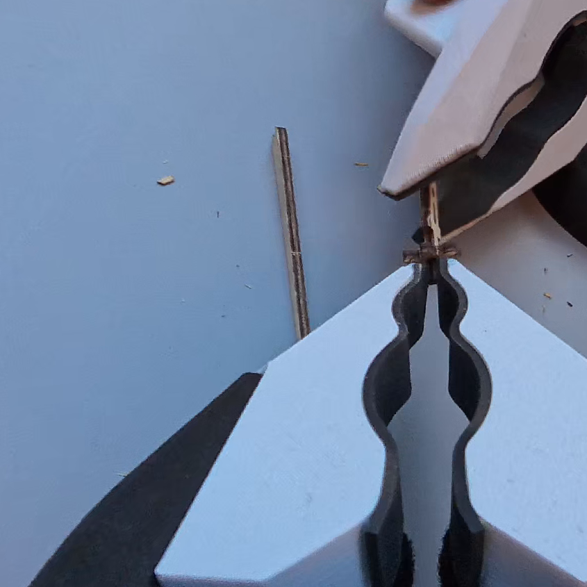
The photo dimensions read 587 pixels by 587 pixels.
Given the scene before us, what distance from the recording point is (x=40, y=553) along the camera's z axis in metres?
0.13

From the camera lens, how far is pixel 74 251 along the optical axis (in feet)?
0.55

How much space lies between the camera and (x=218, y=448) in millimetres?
86

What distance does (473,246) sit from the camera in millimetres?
191

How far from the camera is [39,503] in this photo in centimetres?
13.8

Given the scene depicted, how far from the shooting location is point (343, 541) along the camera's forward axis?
0.223 ft

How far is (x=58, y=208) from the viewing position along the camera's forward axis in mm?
172

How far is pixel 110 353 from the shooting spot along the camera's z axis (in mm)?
156

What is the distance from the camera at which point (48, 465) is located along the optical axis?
0.466ft
